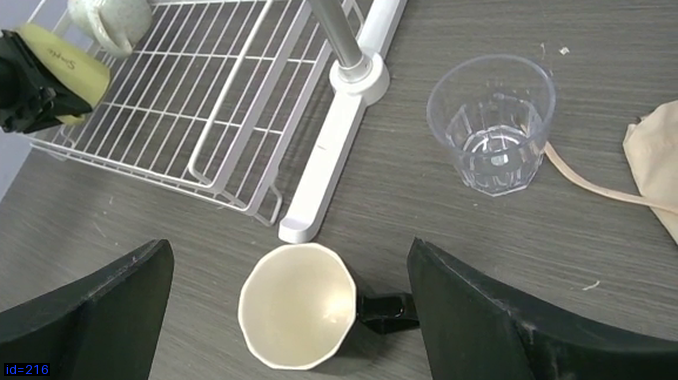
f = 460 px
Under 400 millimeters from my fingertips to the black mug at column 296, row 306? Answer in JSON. {"answer": true}
